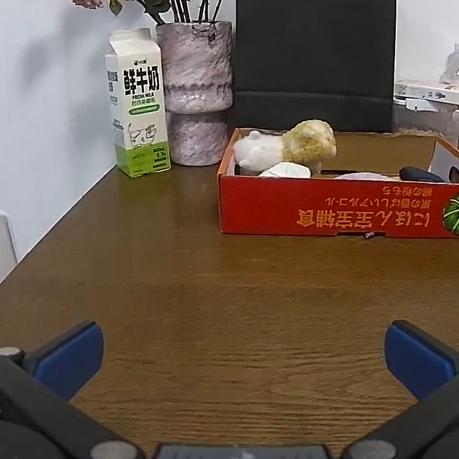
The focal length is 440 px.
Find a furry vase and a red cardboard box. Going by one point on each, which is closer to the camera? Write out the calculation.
Furry vase: at (195, 52), depth ~ 65.5 cm
Red cardboard box: at (323, 204), depth ~ 48.2 cm
Compare the depths: 48.2 < 65.5
Closer to the camera: red cardboard box
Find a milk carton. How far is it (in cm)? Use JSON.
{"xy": [136, 97], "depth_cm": 65.6}
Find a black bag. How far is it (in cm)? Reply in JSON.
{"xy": [313, 52], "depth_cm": 65.2}
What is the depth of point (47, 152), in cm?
88.4
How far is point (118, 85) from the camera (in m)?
0.641
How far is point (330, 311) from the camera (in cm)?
37.6
